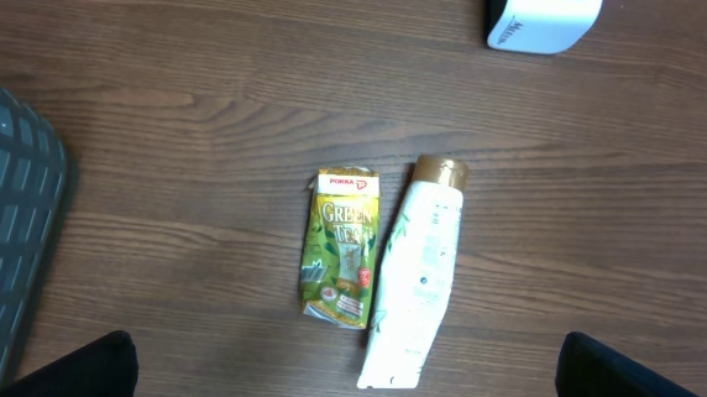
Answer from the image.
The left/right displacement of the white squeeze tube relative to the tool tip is 7 cm right.
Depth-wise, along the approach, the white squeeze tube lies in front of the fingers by 23 cm.
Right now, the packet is 24 cm from the gripper tips.
